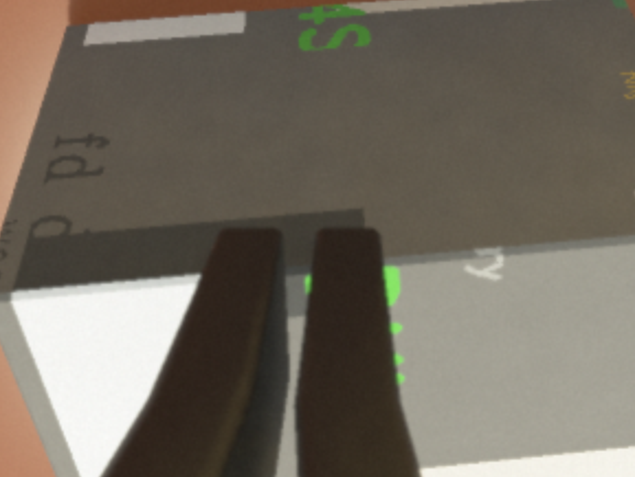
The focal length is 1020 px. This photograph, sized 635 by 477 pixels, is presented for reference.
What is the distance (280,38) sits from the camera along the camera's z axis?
17.0 centimetres

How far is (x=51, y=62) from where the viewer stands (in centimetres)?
18.5

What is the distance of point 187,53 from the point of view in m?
0.17

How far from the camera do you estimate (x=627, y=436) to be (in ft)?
0.51

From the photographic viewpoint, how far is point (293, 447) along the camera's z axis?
15.5 cm

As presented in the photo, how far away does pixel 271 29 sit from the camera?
6.80 inches

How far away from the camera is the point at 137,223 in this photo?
0.457 feet

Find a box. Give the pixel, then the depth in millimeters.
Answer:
(491, 253), 129 millimeters
